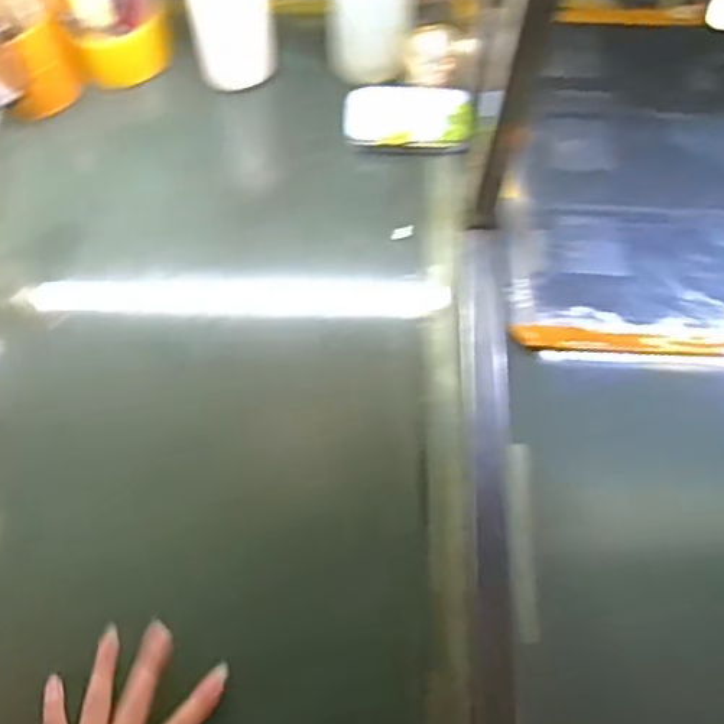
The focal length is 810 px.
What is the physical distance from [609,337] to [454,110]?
26.1cm

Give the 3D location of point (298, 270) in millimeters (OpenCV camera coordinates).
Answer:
(-58, -83, 731)

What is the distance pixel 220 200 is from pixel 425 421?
0.376 metres

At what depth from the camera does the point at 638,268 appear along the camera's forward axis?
0.754 metres

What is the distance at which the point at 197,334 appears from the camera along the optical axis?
0.725 meters

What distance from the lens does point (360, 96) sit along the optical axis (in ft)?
2.567

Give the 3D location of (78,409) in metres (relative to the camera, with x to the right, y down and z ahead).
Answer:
(-0.252, 0.042, 0.704)

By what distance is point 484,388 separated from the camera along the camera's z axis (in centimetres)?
69.8

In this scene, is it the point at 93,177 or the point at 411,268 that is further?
the point at 93,177

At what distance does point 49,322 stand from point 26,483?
142 mm

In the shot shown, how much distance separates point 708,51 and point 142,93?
556mm

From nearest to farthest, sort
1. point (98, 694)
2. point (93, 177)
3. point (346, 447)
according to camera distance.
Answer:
point (98, 694) → point (346, 447) → point (93, 177)

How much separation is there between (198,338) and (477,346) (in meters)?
0.249

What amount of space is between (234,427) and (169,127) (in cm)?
34.2

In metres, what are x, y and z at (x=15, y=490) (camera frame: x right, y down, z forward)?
(-0.293, 0.109, 0.667)

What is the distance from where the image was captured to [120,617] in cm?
66.6

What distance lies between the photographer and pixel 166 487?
2.318 ft

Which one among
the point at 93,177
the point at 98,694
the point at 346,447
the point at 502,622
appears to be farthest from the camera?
the point at 93,177

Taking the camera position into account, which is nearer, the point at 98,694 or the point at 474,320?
the point at 98,694

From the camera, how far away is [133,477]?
27.73 inches

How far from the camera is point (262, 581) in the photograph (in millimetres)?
677

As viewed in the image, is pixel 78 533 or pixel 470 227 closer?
pixel 78 533

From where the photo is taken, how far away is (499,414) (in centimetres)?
69.0
